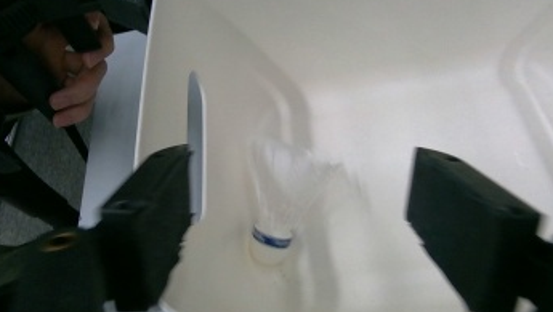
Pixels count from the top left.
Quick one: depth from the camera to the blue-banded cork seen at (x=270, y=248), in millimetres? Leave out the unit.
237
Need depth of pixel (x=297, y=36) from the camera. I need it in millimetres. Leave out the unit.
238
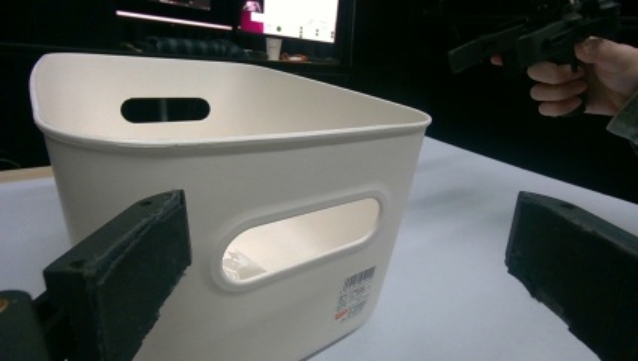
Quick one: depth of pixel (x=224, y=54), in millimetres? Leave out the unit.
1067
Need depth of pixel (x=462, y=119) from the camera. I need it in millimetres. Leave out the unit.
1107
